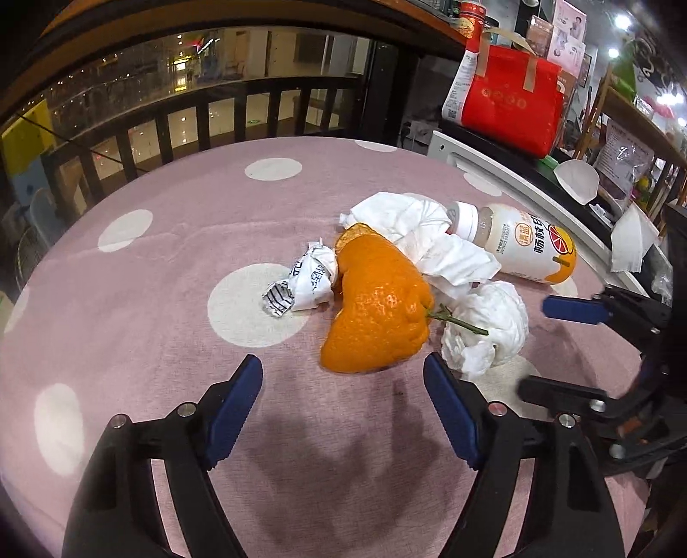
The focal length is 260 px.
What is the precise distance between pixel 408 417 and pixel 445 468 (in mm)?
38

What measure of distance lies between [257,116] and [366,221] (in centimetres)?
91.0

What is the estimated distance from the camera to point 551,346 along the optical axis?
0.574ft

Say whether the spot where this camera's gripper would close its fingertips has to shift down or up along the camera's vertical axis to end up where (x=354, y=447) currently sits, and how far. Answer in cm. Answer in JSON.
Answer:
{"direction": "down", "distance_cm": 4.7}

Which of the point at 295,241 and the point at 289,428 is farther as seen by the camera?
the point at 295,241

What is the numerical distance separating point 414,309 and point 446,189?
0.854 feet

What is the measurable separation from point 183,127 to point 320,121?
617 mm

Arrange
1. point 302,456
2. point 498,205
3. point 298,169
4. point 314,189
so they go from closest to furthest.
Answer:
point 302,456 → point 498,205 → point 314,189 → point 298,169

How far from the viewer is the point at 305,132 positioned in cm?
100.4

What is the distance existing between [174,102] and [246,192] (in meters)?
0.70

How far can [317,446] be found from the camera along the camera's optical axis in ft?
0.38

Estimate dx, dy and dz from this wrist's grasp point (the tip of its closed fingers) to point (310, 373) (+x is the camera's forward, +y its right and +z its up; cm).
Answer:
(1.2, -1.9, -1.3)

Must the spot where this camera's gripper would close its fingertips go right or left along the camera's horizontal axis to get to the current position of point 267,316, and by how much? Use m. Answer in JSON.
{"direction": "left", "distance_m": 0.049}

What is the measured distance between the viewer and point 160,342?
5.37 inches

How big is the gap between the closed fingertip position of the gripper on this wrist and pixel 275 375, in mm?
42

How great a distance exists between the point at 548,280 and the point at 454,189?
0.19 meters

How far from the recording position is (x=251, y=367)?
4.15 inches

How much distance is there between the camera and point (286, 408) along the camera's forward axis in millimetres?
128

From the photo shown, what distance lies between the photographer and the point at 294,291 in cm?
15.7

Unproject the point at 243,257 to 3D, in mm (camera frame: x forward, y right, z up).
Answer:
(193, -78, 23)

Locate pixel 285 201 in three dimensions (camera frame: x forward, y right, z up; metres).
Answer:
(0.250, -0.059, 0.086)

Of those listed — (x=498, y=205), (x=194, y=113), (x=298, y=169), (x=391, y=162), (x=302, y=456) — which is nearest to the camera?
(x=302, y=456)

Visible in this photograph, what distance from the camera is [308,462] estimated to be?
0.11m

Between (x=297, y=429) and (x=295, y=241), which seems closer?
(x=297, y=429)

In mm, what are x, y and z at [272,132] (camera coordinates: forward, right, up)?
(896, -288, 621)

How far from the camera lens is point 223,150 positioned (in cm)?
33.1

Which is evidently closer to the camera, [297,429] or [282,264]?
[297,429]
